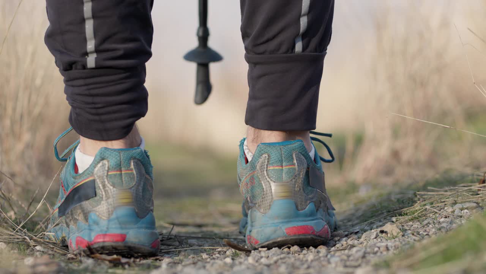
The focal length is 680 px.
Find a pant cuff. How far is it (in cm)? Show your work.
Position in the image: (284, 90)
Endpoints: (263, 128), (304, 53)
Apparent span = sqrt((304 - 263)^2 + (128 - 53)^2) = 85 px
Real span ≈ 8.3 cm
Depth = focal length * real span / apparent span = 680 * 8.3 / 85 = 66.4 cm
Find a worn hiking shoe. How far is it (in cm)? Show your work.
Position in the image: (106, 204)
Endpoints: (100, 252), (114, 149)
Apparent span = sqrt((114 - 100)^2 + (252 - 149)^2) = 104 px
Real span ≈ 9.9 cm
Depth = focal length * real span / apparent span = 680 * 9.9 / 104 = 64.7 cm
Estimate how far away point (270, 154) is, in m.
0.675
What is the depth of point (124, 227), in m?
0.634
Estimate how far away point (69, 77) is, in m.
0.640
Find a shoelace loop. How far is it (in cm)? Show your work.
Position in the image: (67, 150)
Endpoints: (59, 161), (70, 126)
Apparent span = sqrt((70 - 59)^2 + (161 - 126)^2) = 37 px
Real span ≈ 3.9 cm
Depth = focal length * real span / apparent span = 680 * 3.9 / 37 = 71.7 cm
